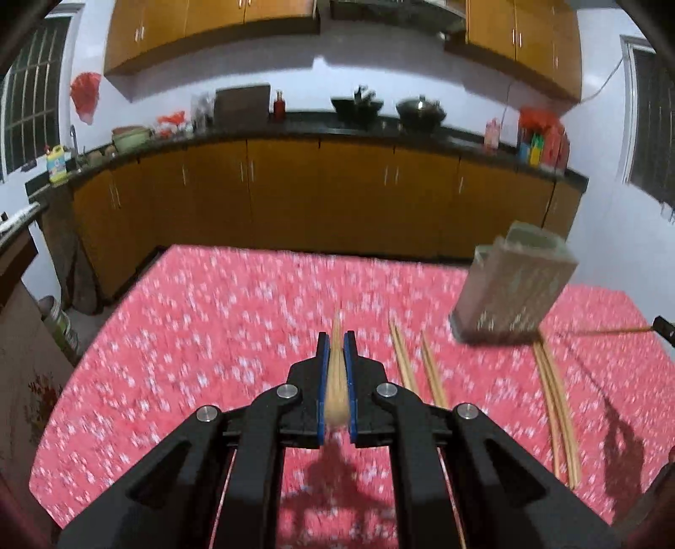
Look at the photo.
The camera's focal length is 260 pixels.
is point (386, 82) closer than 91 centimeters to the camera no
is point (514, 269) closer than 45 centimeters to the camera yes
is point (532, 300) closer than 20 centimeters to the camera no
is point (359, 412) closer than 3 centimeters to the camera no
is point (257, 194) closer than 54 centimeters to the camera no
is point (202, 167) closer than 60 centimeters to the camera no
